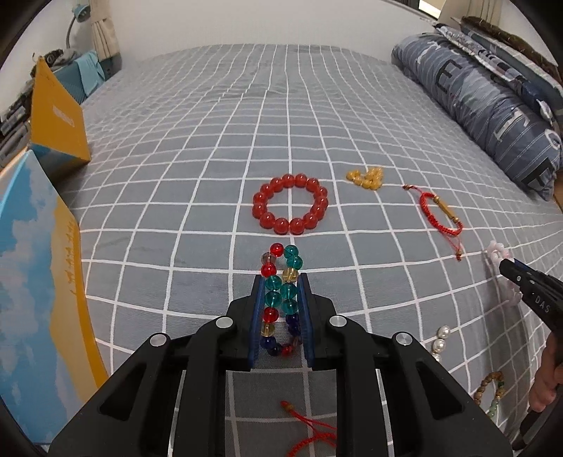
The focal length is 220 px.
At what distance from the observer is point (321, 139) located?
11.59 inches

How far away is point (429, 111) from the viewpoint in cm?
50.1

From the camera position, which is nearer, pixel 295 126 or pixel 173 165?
pixel 173 165

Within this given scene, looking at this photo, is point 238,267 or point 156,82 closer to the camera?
point 238,267

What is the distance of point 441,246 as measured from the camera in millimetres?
181

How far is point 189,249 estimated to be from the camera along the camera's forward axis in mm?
168

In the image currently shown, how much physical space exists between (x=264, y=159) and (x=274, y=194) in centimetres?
6.4

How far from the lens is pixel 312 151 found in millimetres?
270

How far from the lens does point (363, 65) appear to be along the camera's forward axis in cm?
64.1

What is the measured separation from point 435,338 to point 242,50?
103.2 cm

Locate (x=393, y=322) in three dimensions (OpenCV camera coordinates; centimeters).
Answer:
(8.7, 7.0, 13.8)

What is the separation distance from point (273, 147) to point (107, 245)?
0.230 meters

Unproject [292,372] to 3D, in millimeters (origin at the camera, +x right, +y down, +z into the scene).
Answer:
(8, 92, 119)

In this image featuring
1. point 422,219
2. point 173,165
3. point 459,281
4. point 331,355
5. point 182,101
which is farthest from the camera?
point 182,101

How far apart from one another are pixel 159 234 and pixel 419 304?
234 mm

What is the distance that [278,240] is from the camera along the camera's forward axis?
17.9 cm

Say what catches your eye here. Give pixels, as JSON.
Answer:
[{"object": "multicolour bead bracelet", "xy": [282, 299]}, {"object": "red cord bracelet", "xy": [442, 214]}, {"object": "yellow bead bracelet", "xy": [368, 178]}]

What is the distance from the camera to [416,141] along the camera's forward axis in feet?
1.119
